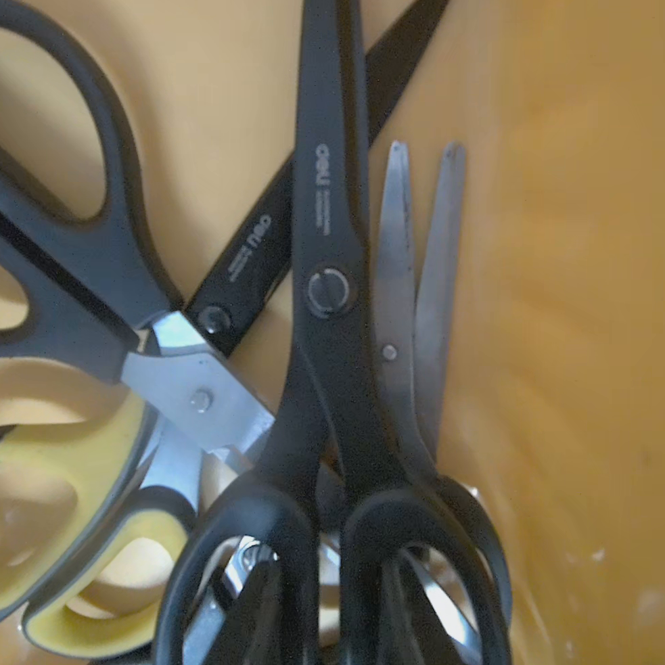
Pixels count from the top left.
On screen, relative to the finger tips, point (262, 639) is lower.
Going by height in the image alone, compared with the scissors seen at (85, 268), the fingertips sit lower.
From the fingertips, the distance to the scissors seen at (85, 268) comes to 8 cm.
